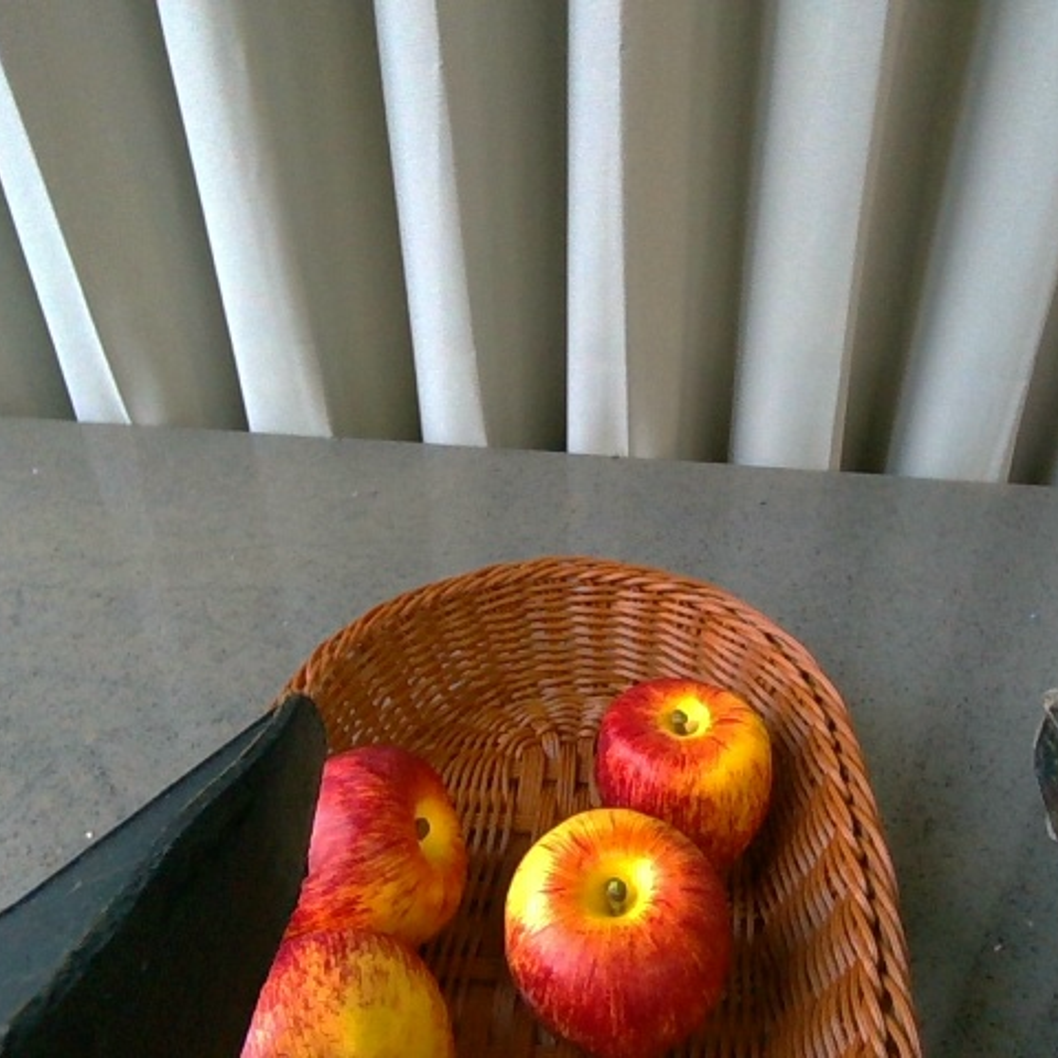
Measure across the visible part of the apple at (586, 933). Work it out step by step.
Real size: about 7.0 cm
Edge pixels: (505, 933), (730, 933)
Size in pixels = 730 - 505 = 225 px
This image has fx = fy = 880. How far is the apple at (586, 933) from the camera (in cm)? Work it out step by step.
Distance = focal length * real size / size in pixels = 880 * 7.0 / 225 = 27.4 cm
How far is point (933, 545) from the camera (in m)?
0.592
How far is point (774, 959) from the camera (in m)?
0.302
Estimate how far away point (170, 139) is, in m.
0.632
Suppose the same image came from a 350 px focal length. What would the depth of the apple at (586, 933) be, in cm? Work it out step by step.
Distance = focal length * real size / size in pixels = 350 * 7.0 / 225 = 10.9 cm
